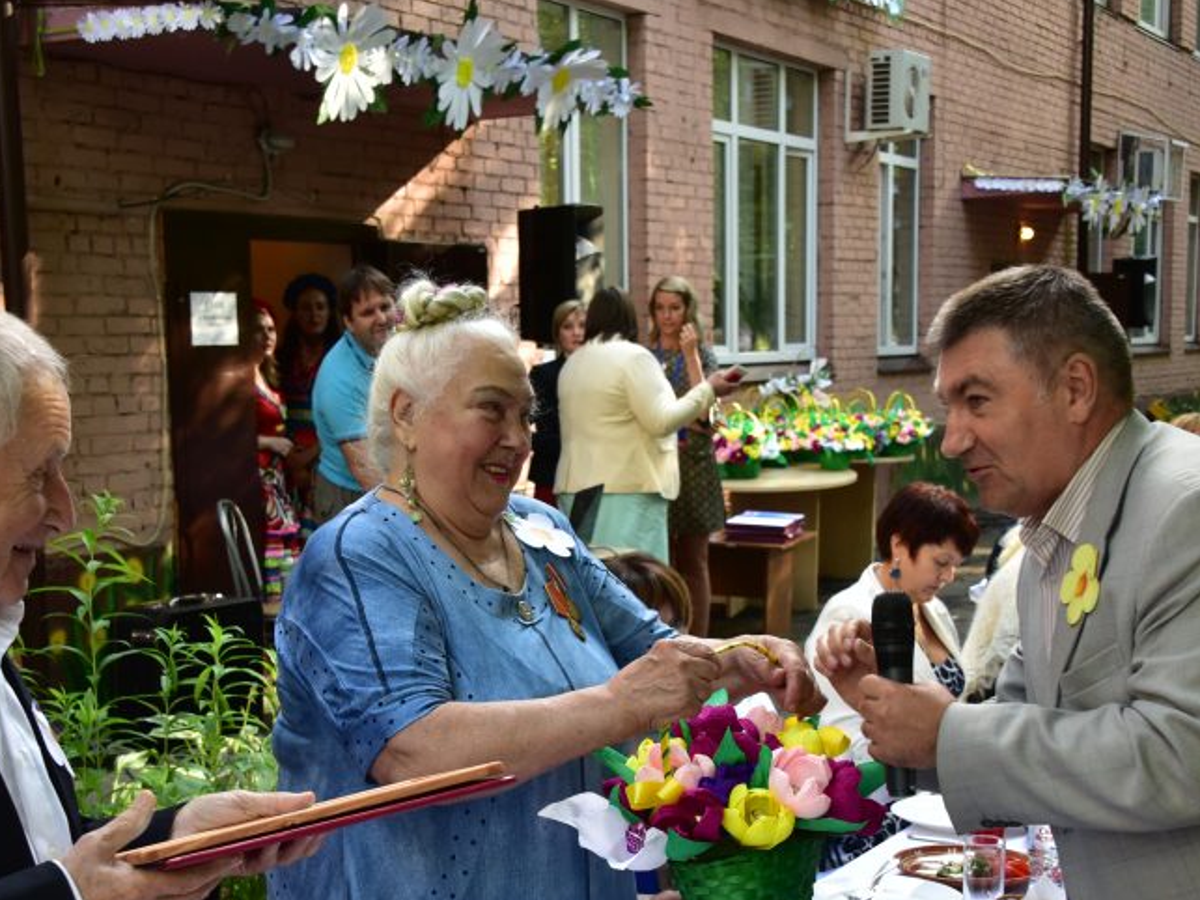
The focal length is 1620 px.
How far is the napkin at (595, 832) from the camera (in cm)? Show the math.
Opposite edges: (555, 803), (662, 866)
Real size ≈ 18.9 cm
Size in pixels = √((662 - 555)² + (866 - 803)²) = 124 px
Distance from the camera = focal length × real size / size in pixels = 1620 × 18.9 / 124 = 246.9 cm
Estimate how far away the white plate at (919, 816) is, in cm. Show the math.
Opposite edges: (893, 811), (947, 811)
Real size ≈ 14.2 cm
Size in pixels = 947 - 893 = 54 px
Distance from the camera = focal length × real size / size in pixels = 1620 × 14.2 / 54 = 426.0 cm
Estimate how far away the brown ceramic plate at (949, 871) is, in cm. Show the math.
Opposite edges: (896, 865), (1030, 870)
Real size ≈ 31.0 cm
Size in pixels = √((1030 - 896)² + (870 - 865)²) = 134 px
Distance from the camera = focal length × real size / size in pixels = 1620 × 31.0 / 134 = 374.8 cm
